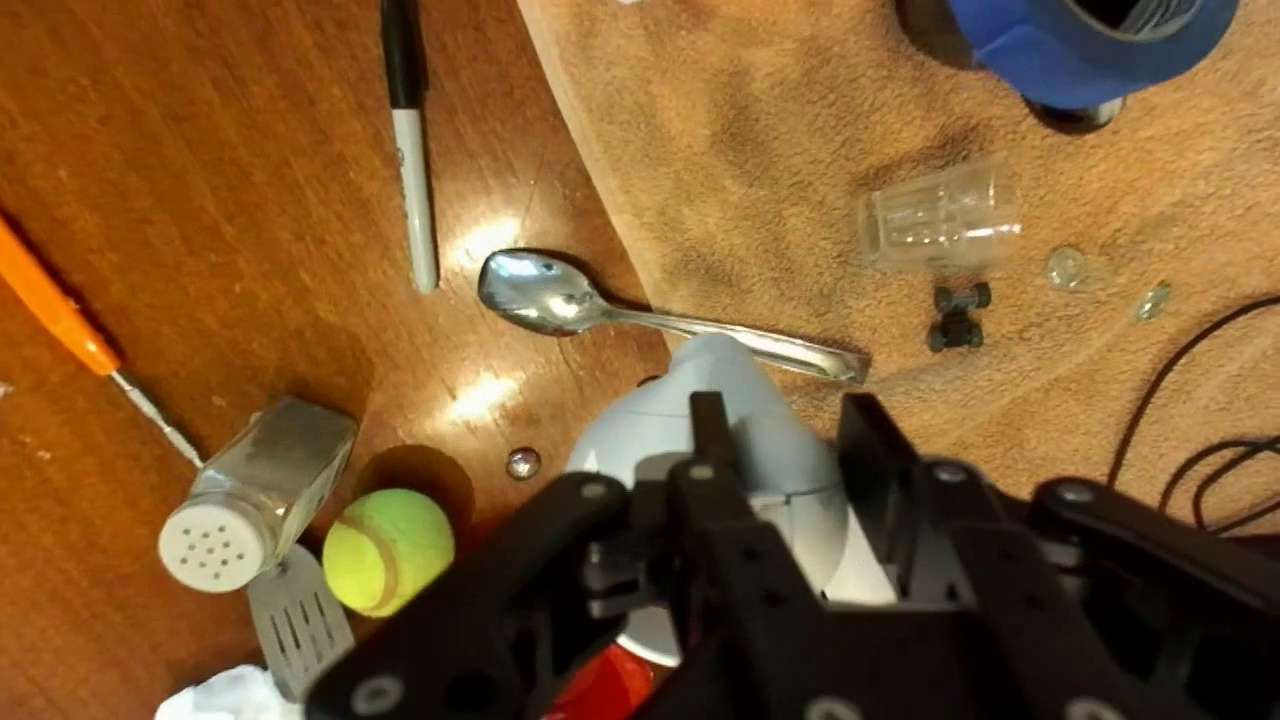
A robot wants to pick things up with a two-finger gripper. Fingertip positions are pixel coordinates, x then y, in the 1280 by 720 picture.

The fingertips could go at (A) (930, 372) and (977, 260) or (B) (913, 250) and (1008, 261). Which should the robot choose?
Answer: A

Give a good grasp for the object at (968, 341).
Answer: [[896, 315], [1010, 296]]

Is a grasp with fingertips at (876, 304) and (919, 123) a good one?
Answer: Yes

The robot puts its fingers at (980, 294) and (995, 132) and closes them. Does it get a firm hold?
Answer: No

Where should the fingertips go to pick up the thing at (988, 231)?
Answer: [[905, 297], [920, 134]]

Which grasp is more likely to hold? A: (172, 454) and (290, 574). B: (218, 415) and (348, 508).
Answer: A

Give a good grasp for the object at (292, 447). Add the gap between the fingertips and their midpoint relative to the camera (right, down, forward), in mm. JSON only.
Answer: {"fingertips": [[177, 454], [315, 556]], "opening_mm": 72, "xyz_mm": [-174, 63, 321]}

